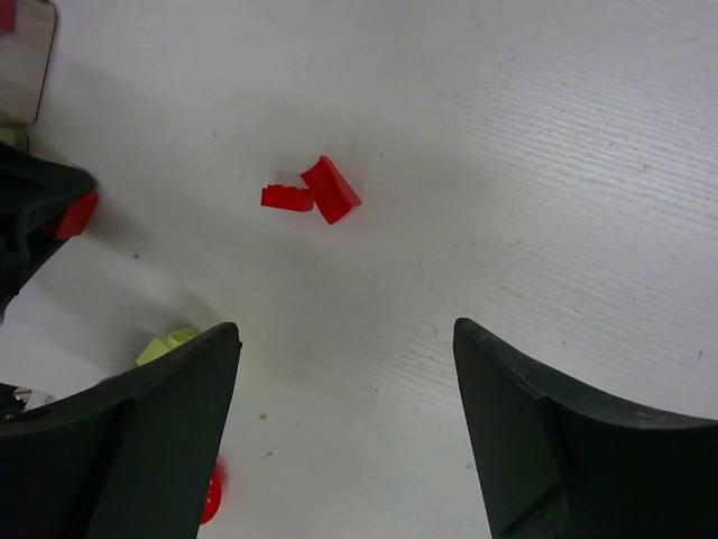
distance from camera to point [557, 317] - 22.0 cm
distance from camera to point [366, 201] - 23.2 cm
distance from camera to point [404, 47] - 21.1 cm
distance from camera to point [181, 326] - 28.2 cm
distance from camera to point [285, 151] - 23.8 cm
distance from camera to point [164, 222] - 26.8 cm
